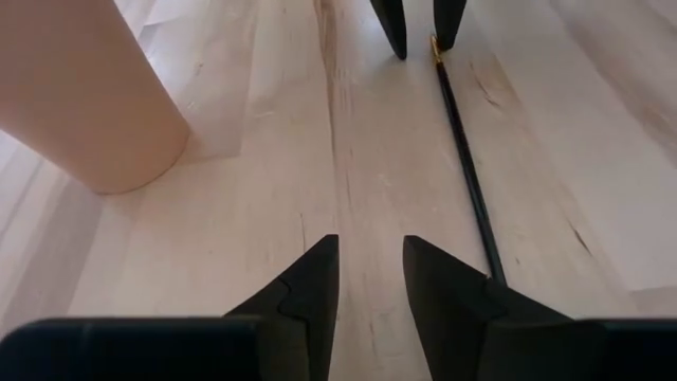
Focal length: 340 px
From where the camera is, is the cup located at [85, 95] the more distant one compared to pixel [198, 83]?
nope
